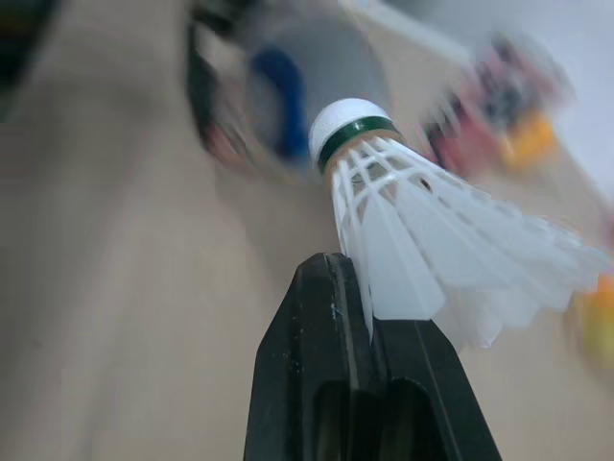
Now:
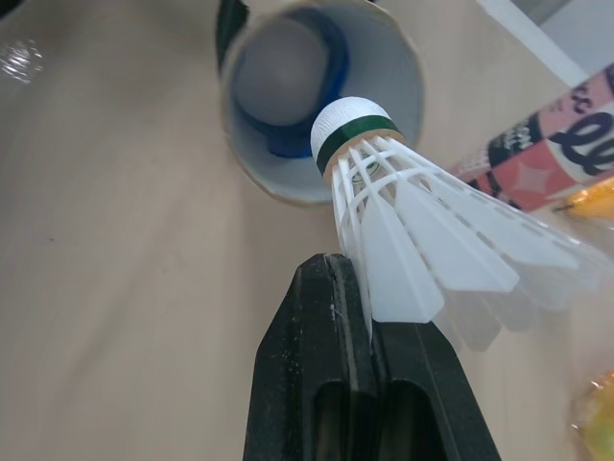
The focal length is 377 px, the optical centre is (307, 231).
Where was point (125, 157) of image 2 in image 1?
[137, 230]
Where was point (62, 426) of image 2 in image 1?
out of view
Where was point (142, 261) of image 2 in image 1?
[183, 314]
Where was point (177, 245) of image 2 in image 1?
[207, 292]
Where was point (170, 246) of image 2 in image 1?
[201, 294]
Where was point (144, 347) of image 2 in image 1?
[210, 386]
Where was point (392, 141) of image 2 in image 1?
on the gripper
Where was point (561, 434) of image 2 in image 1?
[562, 357]
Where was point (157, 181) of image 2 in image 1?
[171, 242]
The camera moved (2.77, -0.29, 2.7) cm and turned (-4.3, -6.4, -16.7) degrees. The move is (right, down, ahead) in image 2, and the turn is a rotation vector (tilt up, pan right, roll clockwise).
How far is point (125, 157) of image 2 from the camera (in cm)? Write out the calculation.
Same point in image 1: (137, 230)
Lens distortion: small
Without the rotation = (137, 230) rotated by (4.3, 6.4, 16.7) degrees = (195, 161)
Parallax in x = 195 - 125 = 70 px
Pixels from centre = 195 - 307 = -112 px
Depth = (focal length * move right - pixels from centre * move ahead) / parallax = (377 * 2.77 - (-112) * 2.7) / 70 = (1044.29 - (-302.4)) / 70 = 1346.69 / 70 = 19.2 cm
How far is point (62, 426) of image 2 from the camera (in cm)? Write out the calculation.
Same point in image 1: out of view, so can't triangulate
Estimated depth ≈ 13.9 cm
